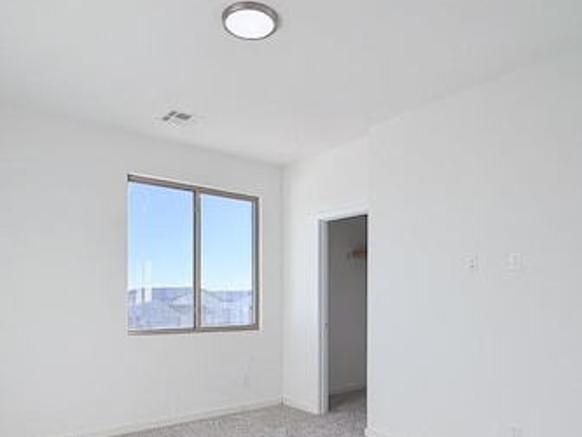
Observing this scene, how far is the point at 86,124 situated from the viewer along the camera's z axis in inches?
173

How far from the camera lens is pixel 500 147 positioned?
3422 mm

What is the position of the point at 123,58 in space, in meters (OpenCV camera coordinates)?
(-1.04, -0.96, 3.25)

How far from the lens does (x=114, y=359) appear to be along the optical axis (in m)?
4.21

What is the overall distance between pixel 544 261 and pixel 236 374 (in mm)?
3205

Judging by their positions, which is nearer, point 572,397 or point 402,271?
point 572,397

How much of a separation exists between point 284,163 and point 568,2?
334 centimetres

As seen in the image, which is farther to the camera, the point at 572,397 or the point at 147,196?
the point at 147,196

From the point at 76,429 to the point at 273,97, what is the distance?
123 inches

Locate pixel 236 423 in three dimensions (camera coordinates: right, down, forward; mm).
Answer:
(-518, 1967, 4425)

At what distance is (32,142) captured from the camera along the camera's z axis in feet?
13.4

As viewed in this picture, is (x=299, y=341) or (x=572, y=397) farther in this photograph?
(x=299, y=341)

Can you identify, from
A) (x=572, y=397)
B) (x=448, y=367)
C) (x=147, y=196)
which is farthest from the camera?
(x=147, y=196)

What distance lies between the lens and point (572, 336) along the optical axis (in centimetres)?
287

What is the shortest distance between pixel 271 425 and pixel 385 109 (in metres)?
2.95

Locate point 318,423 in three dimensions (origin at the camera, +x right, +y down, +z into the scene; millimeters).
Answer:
(268, 1977, 4446)

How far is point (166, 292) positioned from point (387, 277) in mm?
2121

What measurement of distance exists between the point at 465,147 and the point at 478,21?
99 cm

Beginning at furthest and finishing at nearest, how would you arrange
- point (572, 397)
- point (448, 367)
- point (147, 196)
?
point (147, 196), point (448, 367), point (572, 397)

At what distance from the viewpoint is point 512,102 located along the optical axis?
3403 millimetres

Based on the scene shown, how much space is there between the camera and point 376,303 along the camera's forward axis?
4.15 m

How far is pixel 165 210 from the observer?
4.84m

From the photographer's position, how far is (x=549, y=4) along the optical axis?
8.87ft
